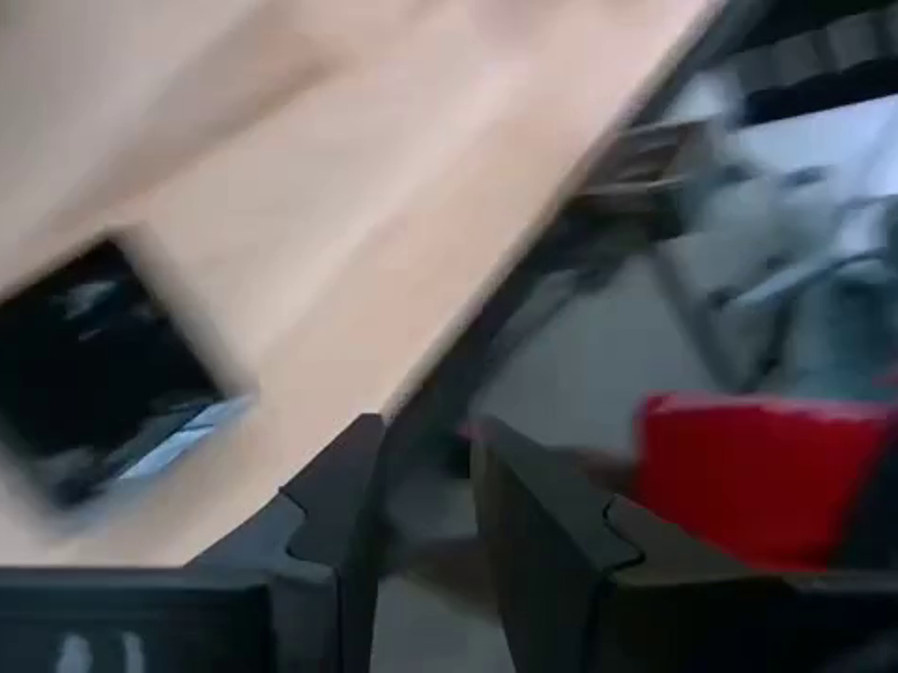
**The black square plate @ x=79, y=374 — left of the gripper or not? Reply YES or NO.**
YES

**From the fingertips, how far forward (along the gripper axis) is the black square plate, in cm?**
Roughly 5.6 cm.

